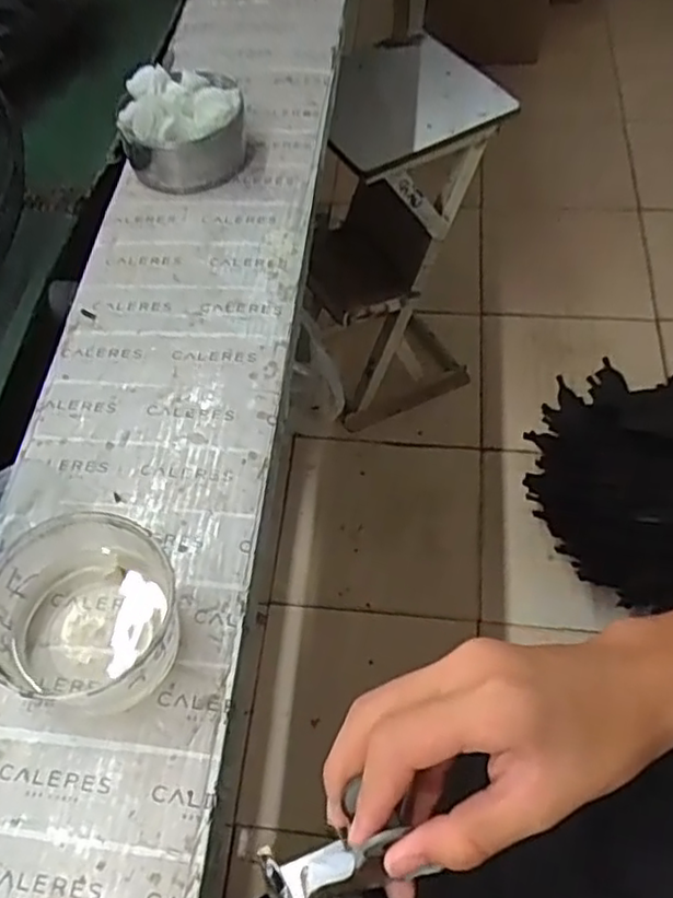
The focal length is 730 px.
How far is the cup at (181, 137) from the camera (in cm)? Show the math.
Endpoints: (117, 129), (245, 130)
Actual size ~ 12.3 cm
Size in the image = sqrt((245 - 117)**2 + (130 - 129)**2) = 128 px
Distance = focal length * actual size / size in the image = 730 * 12.3 / 128 = 70.1 cm
